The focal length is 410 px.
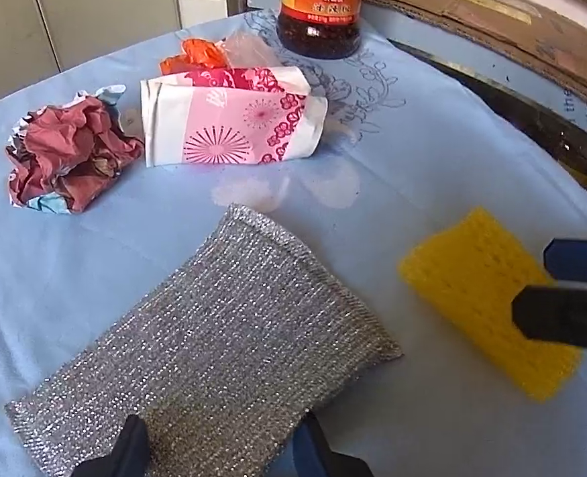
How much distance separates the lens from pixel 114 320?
14.6 centimetres

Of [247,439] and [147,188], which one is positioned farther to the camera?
[147,188]

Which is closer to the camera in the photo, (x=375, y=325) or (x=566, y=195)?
(x=375, y=325)

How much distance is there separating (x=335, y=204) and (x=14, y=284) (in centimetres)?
15.3

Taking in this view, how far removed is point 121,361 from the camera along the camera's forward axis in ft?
0.426

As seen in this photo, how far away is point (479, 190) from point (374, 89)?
4.29 inches

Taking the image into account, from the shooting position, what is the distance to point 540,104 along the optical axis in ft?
1.094

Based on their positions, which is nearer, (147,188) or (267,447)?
(267,447)

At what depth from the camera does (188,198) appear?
193 mm

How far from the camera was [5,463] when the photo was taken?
10.2cm

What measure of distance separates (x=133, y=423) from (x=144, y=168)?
0.467 ft

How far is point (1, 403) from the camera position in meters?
0.117

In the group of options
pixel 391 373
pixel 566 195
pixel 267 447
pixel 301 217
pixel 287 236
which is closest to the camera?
pixel 267 447

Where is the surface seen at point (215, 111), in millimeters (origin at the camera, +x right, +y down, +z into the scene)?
(-33, -59, 182)

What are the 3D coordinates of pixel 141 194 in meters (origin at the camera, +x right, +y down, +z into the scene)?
(-0.073, -0.023, 0.193)

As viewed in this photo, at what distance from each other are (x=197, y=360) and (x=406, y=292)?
8.9 cm

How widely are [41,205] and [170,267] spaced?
0.263 ft

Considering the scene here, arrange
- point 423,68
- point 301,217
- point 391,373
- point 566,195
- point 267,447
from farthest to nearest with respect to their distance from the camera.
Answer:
point 423,68 → point 566,195 → point 301,217 → point 391,373 → point 267,447

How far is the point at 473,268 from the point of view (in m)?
0.156

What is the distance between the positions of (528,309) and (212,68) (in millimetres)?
187

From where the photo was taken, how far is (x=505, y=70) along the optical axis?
33.2 cm

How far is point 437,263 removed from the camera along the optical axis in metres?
0.156

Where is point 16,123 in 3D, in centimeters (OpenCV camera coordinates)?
(-17.9, -8.8, 22.7)
